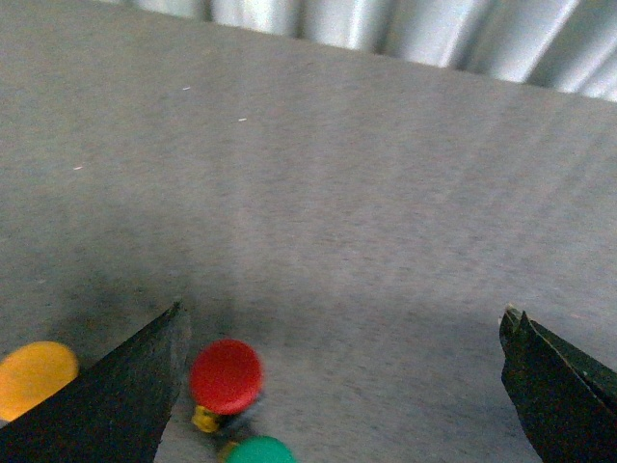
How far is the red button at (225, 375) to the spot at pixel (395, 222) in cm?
23.3
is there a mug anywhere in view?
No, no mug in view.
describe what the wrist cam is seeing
A plain grey surface with orange, red and green round pieces near the bottom left, dark gripper fingers on both sides and a pale folded backdrop along the top.
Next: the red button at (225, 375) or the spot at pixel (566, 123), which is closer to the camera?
red button at (225, 375)
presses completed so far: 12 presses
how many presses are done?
12 presses are done so far.
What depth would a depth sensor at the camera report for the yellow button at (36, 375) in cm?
18.6
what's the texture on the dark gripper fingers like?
They have fine lines running across them, like a ribbed or layered surface.
